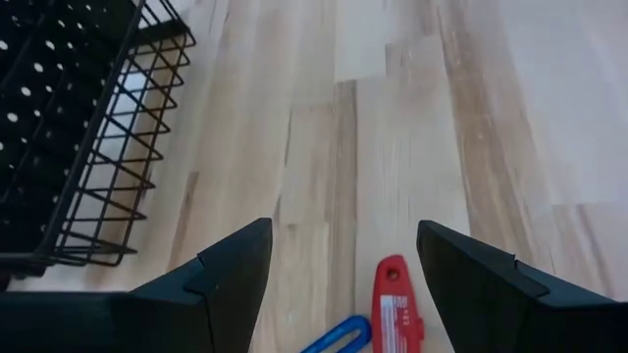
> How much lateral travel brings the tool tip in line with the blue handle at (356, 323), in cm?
1.3 centimetres right, approximately.
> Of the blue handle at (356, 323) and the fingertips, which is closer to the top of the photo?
The fingertips are nearer the top of the photo than the blue handle at (356, 323).
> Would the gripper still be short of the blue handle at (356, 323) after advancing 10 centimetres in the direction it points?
No
